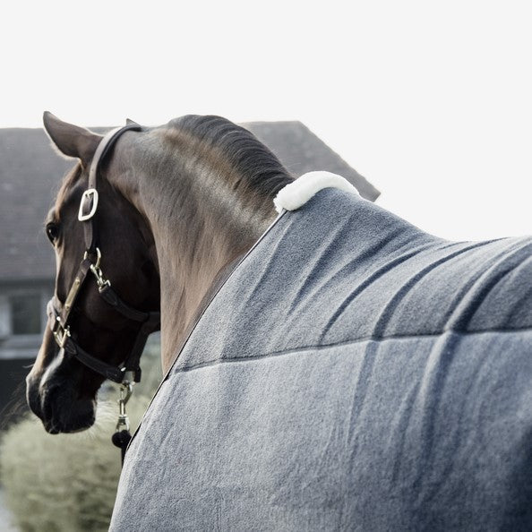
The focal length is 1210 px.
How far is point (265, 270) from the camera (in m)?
1.72
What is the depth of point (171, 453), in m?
1.70
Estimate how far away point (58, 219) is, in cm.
233.6
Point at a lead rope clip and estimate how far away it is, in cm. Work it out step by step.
Position in the image: (123, 417)
Edge pixels: (122, 464), (126, 379)
Size in pixels = sqrt((126 - 122)**2 + (464 - 379)**2) = 85 px
Real size ~ 16.3 cm
Distance from the camera = focal length * real size / size in pixels = 1210 * 16.3 / 85 = 232.0 cm
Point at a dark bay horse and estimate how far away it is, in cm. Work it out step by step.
Position in the image: (148, 242)
Edge pixels: (38, 414), (226, 121)
Size in pixels = sqrt((226 - 38)**2 + (414 - 121)**2) = 348 px
Real size ~ 63.3 cm
Distance from the camera = focal length * real size / size in pixels = 1210 * 63.3 / 348 = 220.1 cm
